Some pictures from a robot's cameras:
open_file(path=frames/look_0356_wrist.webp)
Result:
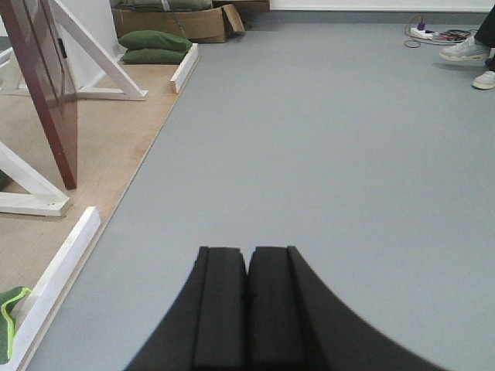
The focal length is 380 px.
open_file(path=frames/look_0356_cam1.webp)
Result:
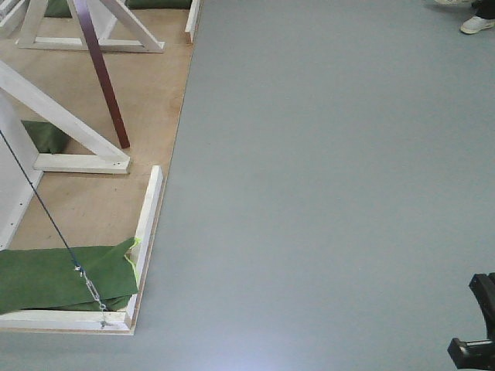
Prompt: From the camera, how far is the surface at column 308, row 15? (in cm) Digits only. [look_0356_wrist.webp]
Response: 330

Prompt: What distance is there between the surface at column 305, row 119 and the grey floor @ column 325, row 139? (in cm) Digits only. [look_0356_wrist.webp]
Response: 21

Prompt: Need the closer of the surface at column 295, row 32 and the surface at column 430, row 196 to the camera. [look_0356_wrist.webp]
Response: surface at column 430, row 196

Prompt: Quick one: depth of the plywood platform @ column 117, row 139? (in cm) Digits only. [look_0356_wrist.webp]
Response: 182

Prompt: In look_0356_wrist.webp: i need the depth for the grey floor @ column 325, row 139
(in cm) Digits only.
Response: 182

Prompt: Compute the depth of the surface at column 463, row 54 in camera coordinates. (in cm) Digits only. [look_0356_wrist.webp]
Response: 240

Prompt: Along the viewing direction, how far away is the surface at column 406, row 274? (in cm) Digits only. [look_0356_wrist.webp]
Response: 119

